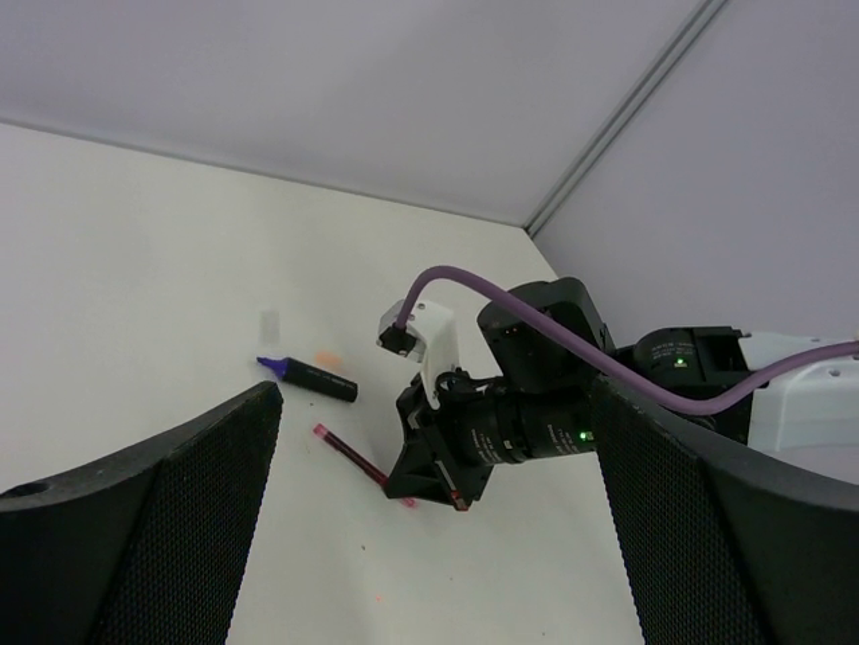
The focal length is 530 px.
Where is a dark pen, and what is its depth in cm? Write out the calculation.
Pixel: (320, 382)
Edges: (256, 359), (357, 393)
Apparent size = sqrt((357 - 256)**2 + (393 - 359)**2) = 107 px
Physical size ~ 9.8 cm
Distance from the camera = focal length * physical size / apparent size = 530 * 9.8 / 107 = 48.5 cm
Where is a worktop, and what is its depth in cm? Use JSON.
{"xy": [134, 269], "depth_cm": 48.4}
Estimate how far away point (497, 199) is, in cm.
98.0
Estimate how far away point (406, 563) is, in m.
0.430
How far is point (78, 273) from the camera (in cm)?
45.0
